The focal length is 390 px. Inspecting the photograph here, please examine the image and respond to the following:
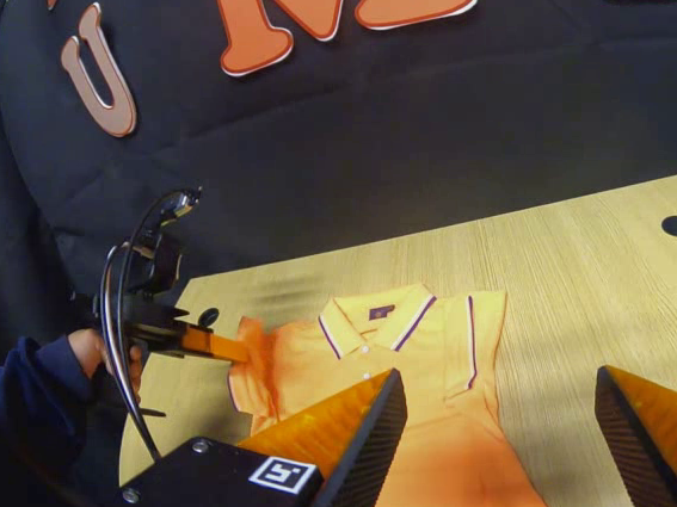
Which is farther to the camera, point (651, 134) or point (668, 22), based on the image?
point (651, 134)

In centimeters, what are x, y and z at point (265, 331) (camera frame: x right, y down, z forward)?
(-12.4, 13.8, 60.2)

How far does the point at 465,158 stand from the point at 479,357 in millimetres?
314

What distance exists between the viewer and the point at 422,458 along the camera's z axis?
326 mm

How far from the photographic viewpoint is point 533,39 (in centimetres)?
34.5

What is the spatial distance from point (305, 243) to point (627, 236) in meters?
0.543

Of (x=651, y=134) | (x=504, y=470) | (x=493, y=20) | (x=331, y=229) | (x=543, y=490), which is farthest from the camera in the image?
(x=331, y=229)

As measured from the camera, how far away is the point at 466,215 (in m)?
0.596

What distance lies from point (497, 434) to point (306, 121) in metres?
0.486

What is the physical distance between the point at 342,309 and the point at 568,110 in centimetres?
45.3

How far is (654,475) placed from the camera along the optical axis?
56 millimetres

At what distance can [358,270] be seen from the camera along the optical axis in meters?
0.633

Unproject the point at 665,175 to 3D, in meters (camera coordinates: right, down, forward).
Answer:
(0.528, -0.142, 0.447)

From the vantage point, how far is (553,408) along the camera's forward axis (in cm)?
30.3

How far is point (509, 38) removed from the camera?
1.156 feet

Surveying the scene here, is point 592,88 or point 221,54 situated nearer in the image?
point 592,88

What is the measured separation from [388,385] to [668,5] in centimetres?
55.0

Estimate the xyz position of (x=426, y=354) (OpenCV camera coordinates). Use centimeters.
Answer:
(9.7, 13.7, 43.3)

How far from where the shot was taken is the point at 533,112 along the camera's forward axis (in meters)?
0.427

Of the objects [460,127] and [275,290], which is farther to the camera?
[275,290]

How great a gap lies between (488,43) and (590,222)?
33.9 cm

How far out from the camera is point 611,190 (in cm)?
50.4

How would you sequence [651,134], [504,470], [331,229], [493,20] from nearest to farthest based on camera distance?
[504,470]
[493,20]
[651,134]
[331,229]
